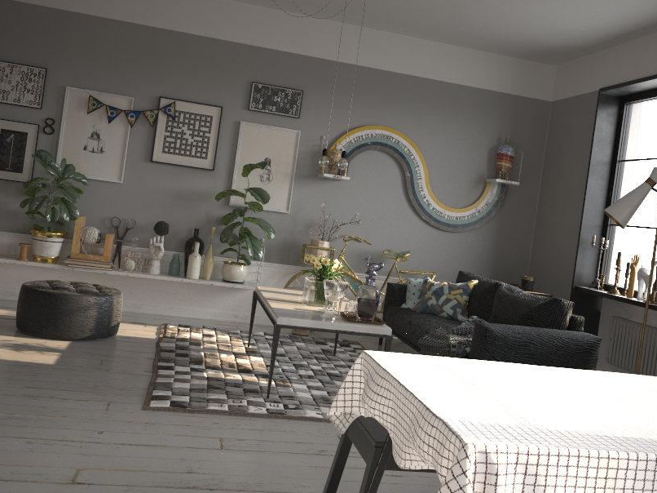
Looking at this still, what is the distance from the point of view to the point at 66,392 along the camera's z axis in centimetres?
402

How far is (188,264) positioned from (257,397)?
8.26 feet

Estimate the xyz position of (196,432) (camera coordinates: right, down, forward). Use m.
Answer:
(-0.65, 0.91, 3.64)

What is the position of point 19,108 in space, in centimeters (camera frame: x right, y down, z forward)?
(-273, -123, 647)

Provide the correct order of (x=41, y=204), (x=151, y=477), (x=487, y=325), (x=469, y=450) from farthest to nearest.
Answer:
(x=41, y=204)
(x=487, y=325)
(x=151, y=477)
(x=469, y=450)

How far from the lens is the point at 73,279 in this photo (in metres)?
6.67

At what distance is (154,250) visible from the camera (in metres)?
6.59

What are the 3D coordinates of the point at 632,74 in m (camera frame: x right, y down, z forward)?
(2.62, -1.48, 6.04)

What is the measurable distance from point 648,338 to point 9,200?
5582 millimetres

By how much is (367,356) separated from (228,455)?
1.59 meters

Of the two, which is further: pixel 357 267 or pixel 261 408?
pixel 357 267

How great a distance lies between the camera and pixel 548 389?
190 cm

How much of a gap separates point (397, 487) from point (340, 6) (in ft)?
14.8

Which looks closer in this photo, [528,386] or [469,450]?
[469,450]

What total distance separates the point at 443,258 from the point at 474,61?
203 cm

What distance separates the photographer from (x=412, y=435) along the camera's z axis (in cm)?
159

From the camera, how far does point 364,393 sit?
1.93m

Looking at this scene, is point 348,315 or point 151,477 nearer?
point 151,477

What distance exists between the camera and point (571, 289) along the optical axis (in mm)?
6570

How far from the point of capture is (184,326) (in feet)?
20.6

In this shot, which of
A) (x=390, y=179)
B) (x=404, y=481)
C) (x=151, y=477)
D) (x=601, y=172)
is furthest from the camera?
(x=390, y=179)

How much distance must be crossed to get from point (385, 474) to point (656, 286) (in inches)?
136

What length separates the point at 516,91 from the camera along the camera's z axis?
7.34 m
